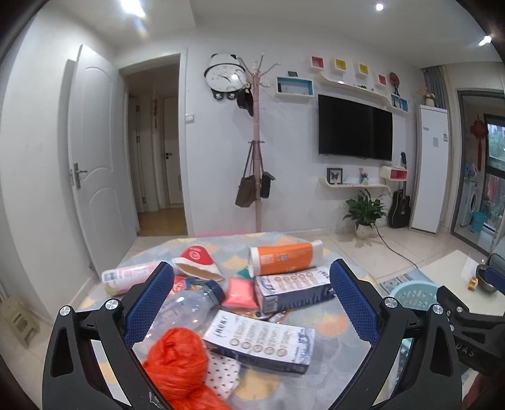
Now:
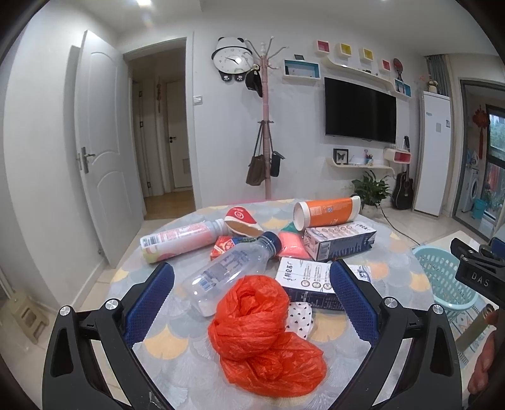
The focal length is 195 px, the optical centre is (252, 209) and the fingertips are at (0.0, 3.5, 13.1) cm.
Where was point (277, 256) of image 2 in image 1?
[221, 305]
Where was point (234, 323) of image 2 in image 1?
[156, 370]
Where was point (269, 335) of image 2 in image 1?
[180, 387]
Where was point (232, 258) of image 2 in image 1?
[169, 307]
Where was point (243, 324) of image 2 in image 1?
[162, 373]
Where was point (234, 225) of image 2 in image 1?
[185, 268]
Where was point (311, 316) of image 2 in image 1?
[236, 374]
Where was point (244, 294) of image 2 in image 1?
[169, 345]
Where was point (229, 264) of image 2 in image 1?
[165, 313]
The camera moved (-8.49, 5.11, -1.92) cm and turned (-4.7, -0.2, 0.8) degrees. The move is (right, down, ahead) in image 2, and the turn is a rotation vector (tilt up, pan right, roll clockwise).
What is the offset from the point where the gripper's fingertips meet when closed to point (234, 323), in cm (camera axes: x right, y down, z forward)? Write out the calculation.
Same point in image 1: (156, 370)
Lens distortion: too large to triangulate
Depth ≈ 16.9 cm
Right of the camera ≈ -1.8 cm
Down from the camera ≈ 11.4 cm
Offset = (right, down, depth) − fingertips = (-1.8, 11.4, 16.9) − (0.0, 3.5, 13.1) = (-1.8, 7.9, 3.8) cm
Between the fingers? no
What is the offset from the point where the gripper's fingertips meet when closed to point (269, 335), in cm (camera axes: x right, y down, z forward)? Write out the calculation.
Same point in image 1: (180, 387)
Lens distortion: too large to triangulate
Depth ≈ 15.5 cm
Right of the camera ≈ 1.5 cm
Down from the camera ≈ 11.9 cm
Offset = (right, down, depth) − fingertips = (1.5, 11.9, 15.5) − (0.0, 3.5, 13.1) = (1.5, 8.4, 2.4) cm
Between the fingers? no
